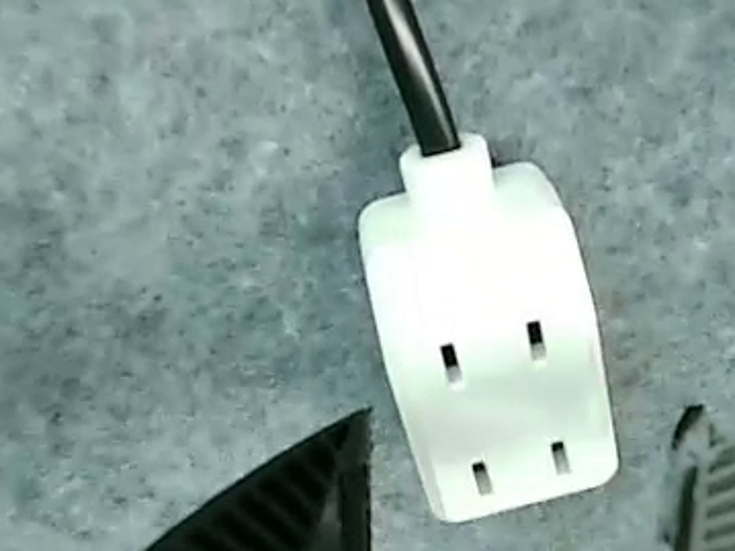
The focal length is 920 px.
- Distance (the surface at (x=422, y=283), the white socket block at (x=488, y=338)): 0.012 m.
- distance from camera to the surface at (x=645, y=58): 0.123 m.
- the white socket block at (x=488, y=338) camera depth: 0.123 m.
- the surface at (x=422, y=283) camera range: 0.122 m.
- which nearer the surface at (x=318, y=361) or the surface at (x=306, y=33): The surface at (x=306, y=33).
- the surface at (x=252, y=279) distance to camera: 0.140 m.
